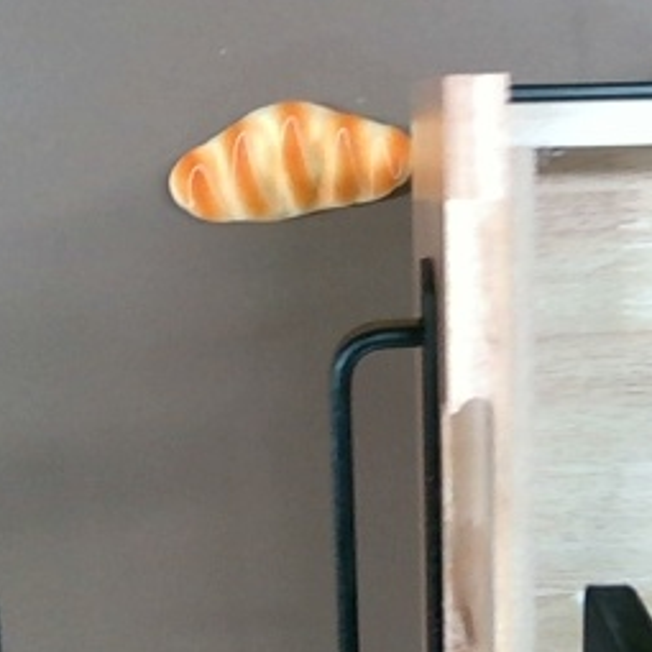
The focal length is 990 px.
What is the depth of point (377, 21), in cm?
56.2
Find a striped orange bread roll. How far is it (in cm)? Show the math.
Location: (295, 157)
Edge pixels: (276, 103), (299, 213)
Apparent size = sqrt((299 - 276)^2 + (213 - 103)^2) = 112 px
Physical size ≈ 6.1 cm
Distance = focal length * physical size / apparent size = 990 * 6.1 / 112 = 53.9 cm
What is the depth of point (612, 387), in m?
0.38
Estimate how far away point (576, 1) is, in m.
0.56
